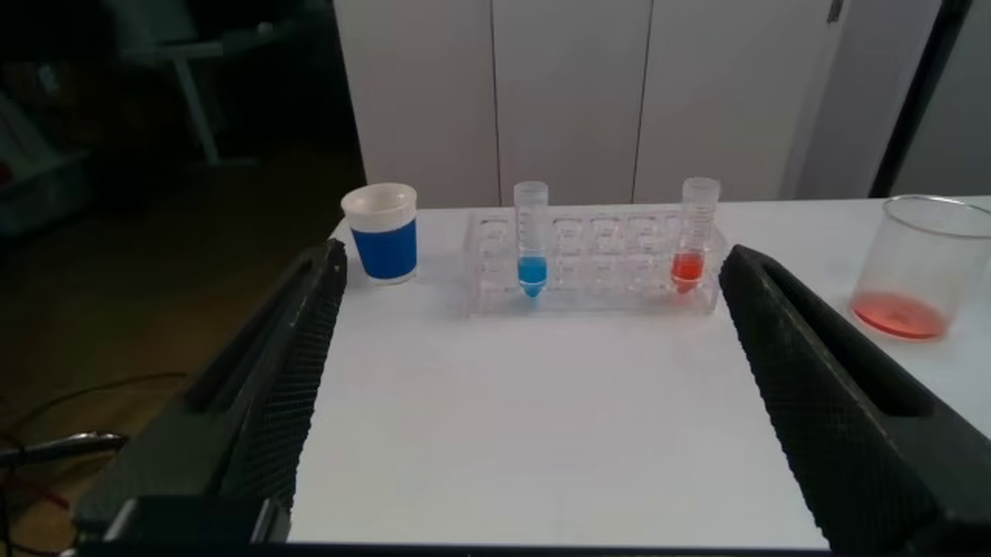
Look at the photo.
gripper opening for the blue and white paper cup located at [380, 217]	2.5 inches
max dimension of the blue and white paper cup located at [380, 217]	4.3 inches
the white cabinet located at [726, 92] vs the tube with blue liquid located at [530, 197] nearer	the tube with blue liquid
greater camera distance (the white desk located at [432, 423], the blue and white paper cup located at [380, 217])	the blue and white paper cup
